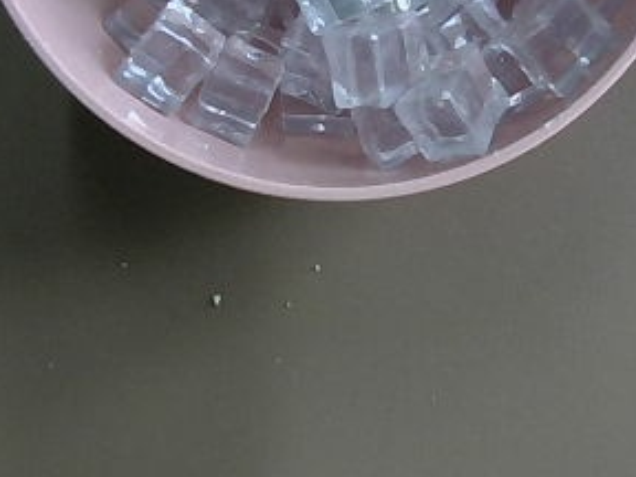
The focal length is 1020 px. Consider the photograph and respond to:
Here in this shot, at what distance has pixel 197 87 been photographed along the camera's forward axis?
0.304 metres

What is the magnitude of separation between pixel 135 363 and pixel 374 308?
3.41 inches

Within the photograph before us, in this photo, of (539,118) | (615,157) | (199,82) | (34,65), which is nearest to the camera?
(539,118)

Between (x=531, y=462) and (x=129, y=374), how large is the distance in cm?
14.5

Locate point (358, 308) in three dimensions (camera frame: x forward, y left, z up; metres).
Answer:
(0.361, -0.015, -0.025)

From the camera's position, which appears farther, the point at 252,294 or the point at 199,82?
the point at 252,294

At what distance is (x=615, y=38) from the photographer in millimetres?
270

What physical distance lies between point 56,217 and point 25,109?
0.040m

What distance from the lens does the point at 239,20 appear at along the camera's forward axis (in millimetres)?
309

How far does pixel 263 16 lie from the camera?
12.12 inches

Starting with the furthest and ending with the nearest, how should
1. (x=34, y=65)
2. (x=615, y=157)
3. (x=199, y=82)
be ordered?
(x=34, y=65)
(x=615, y=157)
(x=199, y=82)

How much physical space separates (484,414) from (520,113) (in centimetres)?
12.4

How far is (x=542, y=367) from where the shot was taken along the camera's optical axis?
1.159 ft

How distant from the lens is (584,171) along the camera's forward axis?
1.153 ft

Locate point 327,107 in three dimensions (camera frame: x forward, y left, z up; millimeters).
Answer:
(312, -3, 40)

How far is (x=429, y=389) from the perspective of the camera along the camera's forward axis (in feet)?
1.174

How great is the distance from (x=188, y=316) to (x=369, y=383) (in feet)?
0.224

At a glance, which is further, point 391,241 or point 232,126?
point 391,241

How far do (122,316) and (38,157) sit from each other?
6.4 centimetres

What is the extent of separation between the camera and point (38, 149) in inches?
14.70

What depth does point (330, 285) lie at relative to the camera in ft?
1.187

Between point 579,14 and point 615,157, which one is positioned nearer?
point 579,14

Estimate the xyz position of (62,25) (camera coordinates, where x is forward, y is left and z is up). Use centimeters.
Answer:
(29.3, 7.1, 6.0)
